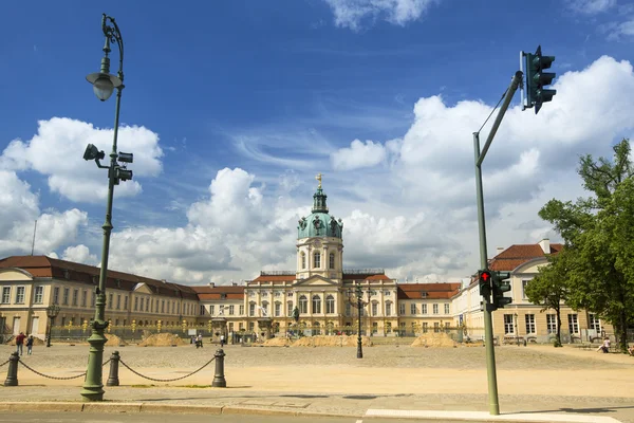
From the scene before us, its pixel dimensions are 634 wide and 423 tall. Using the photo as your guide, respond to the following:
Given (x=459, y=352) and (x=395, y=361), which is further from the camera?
(x=459, y=352)

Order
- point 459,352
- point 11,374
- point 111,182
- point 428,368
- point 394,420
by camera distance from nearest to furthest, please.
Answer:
1. point 394,420
2. point 111,182
3. point 11,374
4. point 428,368
5. point 459,352

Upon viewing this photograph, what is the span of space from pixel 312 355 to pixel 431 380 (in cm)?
1816

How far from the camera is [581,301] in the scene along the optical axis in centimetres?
4169

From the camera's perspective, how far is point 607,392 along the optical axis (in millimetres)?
17312

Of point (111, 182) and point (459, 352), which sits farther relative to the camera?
point (459, 352)

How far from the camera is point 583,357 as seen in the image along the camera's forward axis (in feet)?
113

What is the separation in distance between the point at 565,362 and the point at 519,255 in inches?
1653

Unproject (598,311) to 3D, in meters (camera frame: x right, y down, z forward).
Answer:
(21.26, 7.54, 42.03)

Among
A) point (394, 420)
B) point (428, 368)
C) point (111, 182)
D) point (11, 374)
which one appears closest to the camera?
point (394, 420)

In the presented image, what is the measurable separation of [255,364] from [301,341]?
24.7 metres

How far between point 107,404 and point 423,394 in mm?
8654

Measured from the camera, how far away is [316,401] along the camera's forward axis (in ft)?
47.9

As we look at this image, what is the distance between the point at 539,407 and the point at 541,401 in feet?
4.72

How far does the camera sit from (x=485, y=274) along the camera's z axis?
13016 mm

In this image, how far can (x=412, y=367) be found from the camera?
2994cm

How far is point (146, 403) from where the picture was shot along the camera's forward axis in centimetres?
1332

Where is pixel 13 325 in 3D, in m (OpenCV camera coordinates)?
(-40.07, 14.98, 73.44)

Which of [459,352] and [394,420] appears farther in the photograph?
[459,352]

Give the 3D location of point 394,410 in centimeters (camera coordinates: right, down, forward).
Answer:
(181, 464, 1296)

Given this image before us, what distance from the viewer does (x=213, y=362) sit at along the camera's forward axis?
32.7m

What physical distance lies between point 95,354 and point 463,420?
28.1ft

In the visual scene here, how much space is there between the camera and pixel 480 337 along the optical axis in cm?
6781
